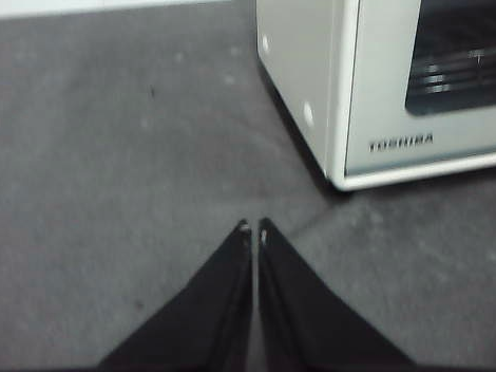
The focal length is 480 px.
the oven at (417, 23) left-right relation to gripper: Right.
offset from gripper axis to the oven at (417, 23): Right by 3.2 in, up by 1.2 in.
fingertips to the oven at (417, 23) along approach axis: 5.1 in.
